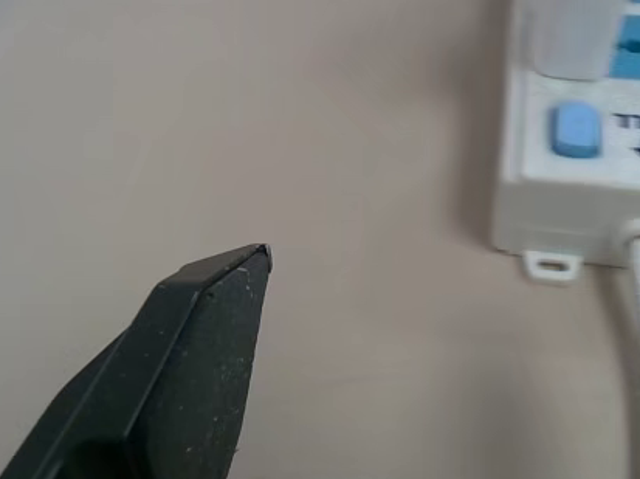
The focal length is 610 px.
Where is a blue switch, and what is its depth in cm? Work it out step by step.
Position in the image: (577, 130)
Endpoints: (549, 129), (602, 129)
Span in pixels = 602 - 549 = 53 px
Real span ≈ 1.4 cm
Distance from the camera = focal length × real span / span in pixels = 610 × 1.4 / 53 = 16.1 cm
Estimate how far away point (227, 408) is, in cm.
7.9
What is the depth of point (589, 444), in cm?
14.8
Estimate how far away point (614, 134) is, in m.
0.167
